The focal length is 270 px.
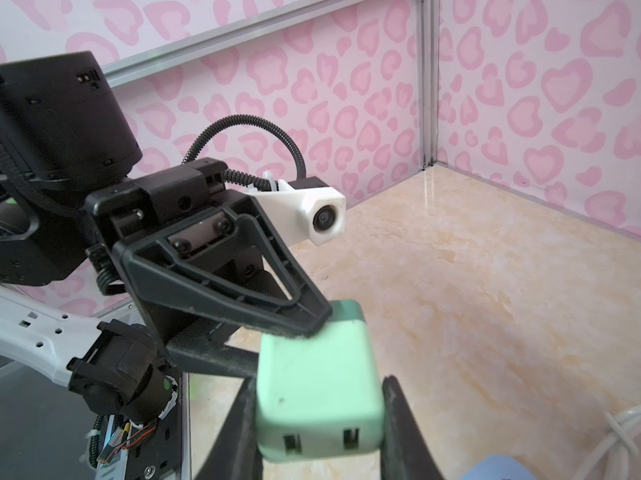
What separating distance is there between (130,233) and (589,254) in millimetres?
588

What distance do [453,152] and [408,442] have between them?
2.586 feet

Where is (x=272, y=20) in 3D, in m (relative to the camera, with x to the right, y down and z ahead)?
(-0.090, -0.384, 0.503)

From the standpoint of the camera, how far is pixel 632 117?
0.400 meters

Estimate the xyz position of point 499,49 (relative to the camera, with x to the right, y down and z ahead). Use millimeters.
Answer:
(348, -347, 529)

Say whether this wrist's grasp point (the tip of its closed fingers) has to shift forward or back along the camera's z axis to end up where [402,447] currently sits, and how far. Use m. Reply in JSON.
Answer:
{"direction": "back", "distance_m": 0.029}

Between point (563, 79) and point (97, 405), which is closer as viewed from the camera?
point (97, 405)

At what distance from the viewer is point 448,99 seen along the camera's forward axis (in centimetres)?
67.6

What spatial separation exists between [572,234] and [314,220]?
1.654 ft

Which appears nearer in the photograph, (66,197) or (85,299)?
(66,197)

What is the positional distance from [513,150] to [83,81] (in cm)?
69.9

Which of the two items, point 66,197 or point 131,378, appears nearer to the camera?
point 66,197

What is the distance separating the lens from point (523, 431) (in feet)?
0.936

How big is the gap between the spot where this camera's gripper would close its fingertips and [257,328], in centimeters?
3.0

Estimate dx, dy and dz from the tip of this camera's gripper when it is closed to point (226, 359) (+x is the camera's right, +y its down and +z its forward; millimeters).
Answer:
(-42, 1, 30)

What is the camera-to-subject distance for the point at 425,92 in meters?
0.696

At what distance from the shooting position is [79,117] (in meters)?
0.142

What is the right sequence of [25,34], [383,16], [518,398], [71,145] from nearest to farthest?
[71,145], [518,398], [25,34], [383,16]

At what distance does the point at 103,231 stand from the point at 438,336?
1.305 feet

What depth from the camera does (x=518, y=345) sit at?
1.147 feet

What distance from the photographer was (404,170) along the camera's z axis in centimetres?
81.0

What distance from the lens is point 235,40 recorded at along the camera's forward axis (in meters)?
0.486

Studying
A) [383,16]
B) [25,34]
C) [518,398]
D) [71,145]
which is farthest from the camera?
[383,16]

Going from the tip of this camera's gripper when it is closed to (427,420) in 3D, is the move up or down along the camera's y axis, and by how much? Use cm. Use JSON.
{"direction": "down", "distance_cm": 14.7}

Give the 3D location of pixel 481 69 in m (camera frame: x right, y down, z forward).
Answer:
(0.341, -0.338, 0.574)

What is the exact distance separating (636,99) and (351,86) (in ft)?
1.565

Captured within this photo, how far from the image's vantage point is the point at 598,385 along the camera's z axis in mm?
299
